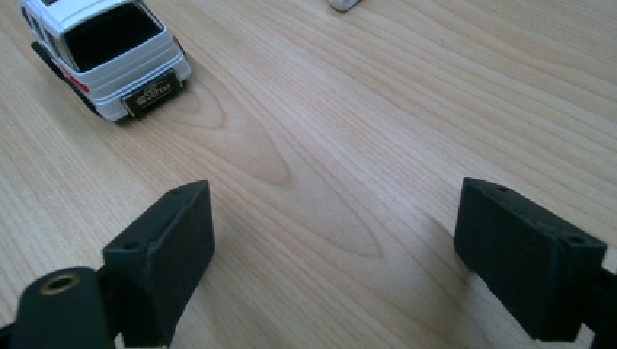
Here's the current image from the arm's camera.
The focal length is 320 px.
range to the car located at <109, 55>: 108 millimetres
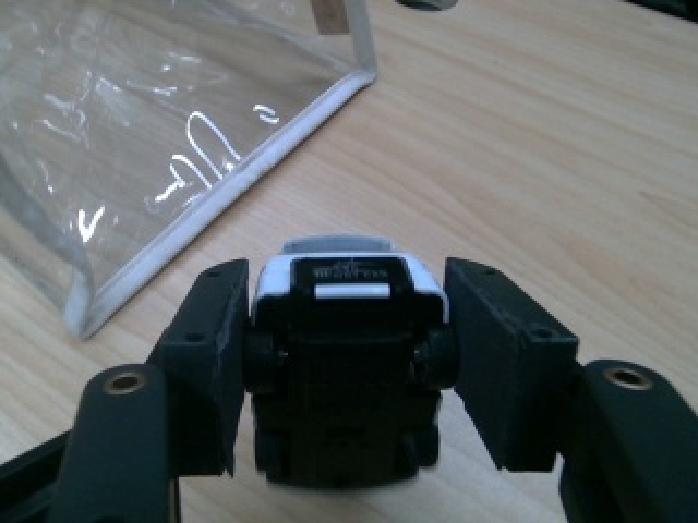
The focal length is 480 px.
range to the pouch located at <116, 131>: 222 millimetres
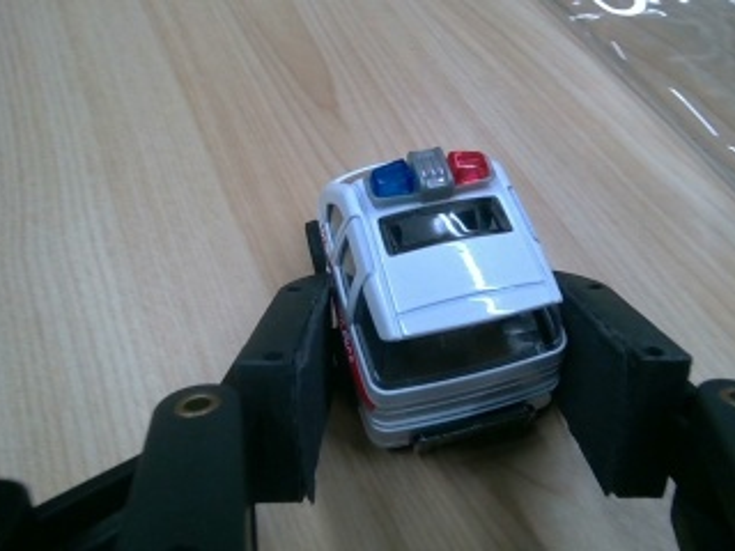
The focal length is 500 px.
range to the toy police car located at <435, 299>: 73 millimetres
